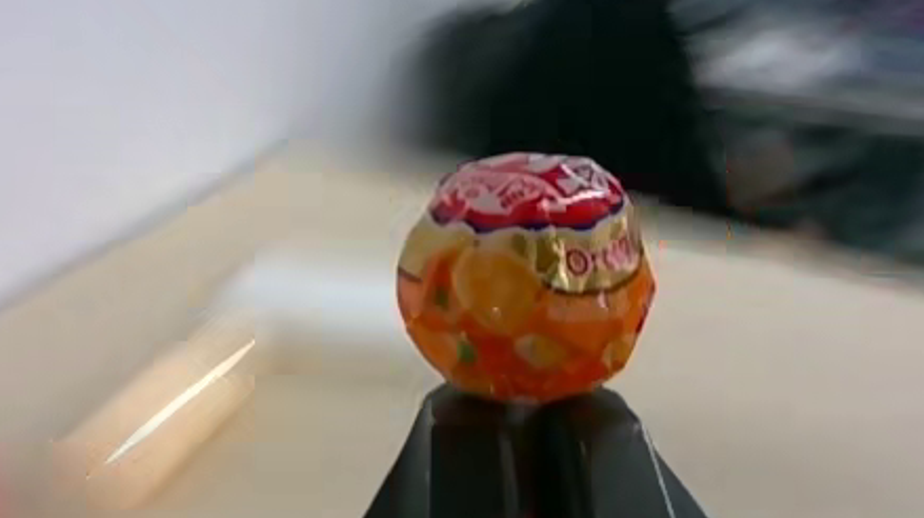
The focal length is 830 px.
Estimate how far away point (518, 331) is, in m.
0.081
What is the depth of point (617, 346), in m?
0.084
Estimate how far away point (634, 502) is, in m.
0.070
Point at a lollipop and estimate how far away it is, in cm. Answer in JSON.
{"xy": [525, 279], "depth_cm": 8.0}
